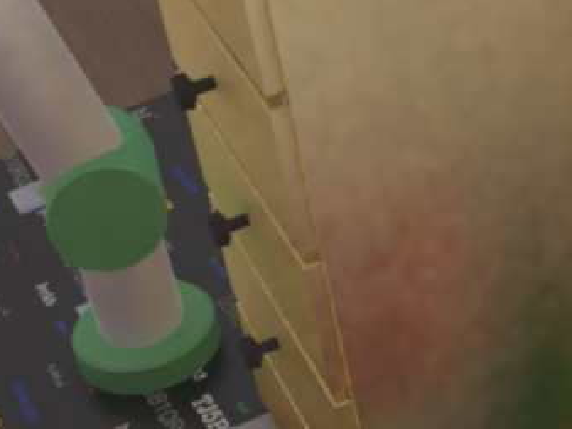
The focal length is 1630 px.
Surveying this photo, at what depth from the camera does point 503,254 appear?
1.07 meters

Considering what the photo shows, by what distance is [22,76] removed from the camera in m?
1.35

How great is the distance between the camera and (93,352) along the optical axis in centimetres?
152.9

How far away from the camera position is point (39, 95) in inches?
53.81

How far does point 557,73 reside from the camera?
101.7cm

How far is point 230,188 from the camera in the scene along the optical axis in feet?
4.02

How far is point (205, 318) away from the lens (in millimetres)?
1541
